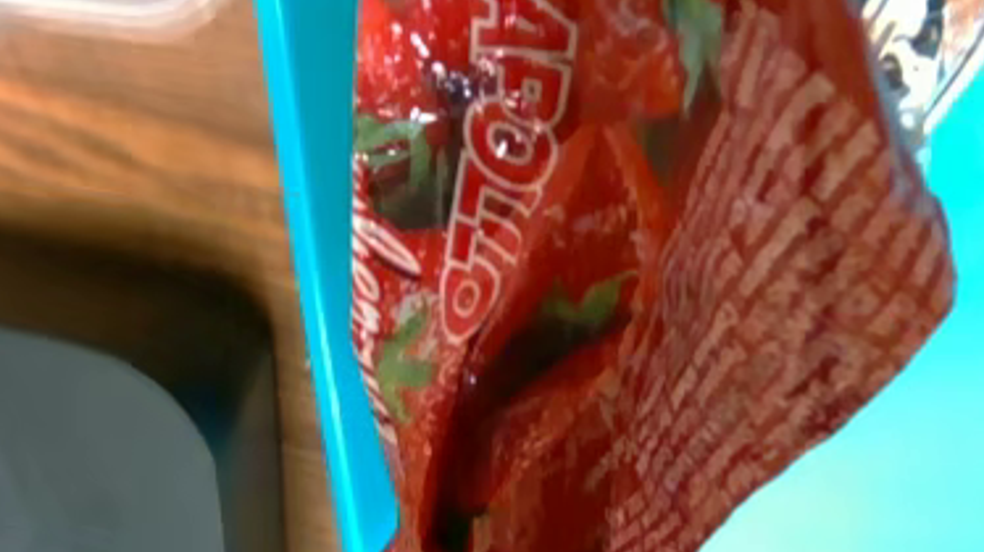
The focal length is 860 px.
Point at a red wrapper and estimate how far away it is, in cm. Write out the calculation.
Position in the image: (653, 269)
Endpoints: (354, 278), (925, 337)
Size in the image = sqrt((925 - 354)^2 + (337 - 278)^2) = 574 px
Real size ≈ 5.5 cm
Depth = focal length * real size / size in the image = 860 * 5.5 / 574 = 8.2 cm
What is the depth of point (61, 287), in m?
0.181
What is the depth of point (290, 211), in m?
0.156
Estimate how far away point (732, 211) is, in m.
0.074
